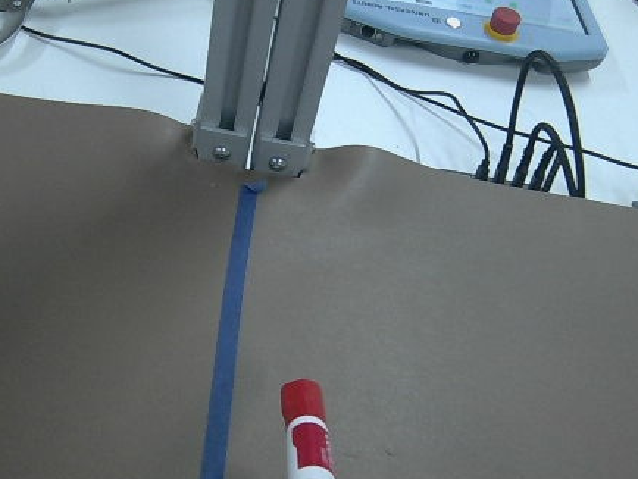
Can you see the metal post? (yes/no)
=> Yes.
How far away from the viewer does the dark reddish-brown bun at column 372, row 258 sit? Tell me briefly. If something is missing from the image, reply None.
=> None
